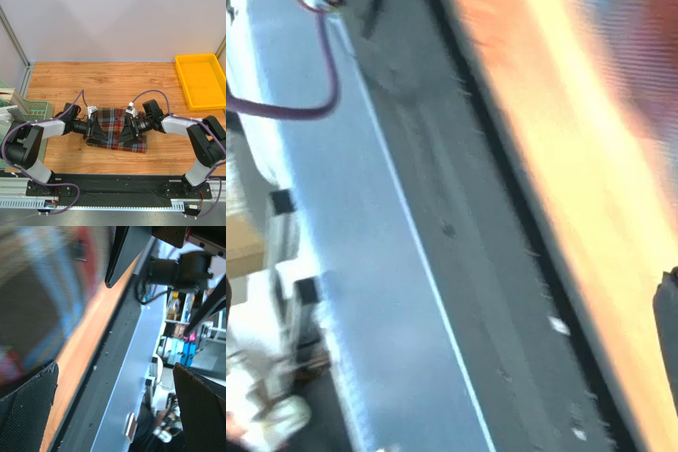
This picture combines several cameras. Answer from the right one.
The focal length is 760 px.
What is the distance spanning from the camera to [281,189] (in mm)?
865

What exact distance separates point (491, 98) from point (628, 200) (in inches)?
3.93

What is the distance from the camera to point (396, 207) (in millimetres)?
468

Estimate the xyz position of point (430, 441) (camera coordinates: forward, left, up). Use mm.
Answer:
(512, 15, -144)

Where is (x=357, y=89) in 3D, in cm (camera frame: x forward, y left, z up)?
(48.9, 6.2, 8.9)

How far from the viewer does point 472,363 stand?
395 mm

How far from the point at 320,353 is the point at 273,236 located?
175mm

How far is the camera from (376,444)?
0.688 m

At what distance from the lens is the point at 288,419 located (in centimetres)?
99.9

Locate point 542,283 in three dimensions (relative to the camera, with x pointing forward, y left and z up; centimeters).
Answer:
(30.7, -3.6, -2.3)

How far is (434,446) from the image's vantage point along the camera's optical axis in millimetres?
509

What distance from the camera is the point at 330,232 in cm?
68.2

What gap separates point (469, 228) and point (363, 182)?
0.187m

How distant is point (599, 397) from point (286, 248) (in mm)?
683

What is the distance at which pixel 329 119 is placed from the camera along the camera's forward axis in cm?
58.5

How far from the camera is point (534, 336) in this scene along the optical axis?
323mm

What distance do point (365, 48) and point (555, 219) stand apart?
0.694ft
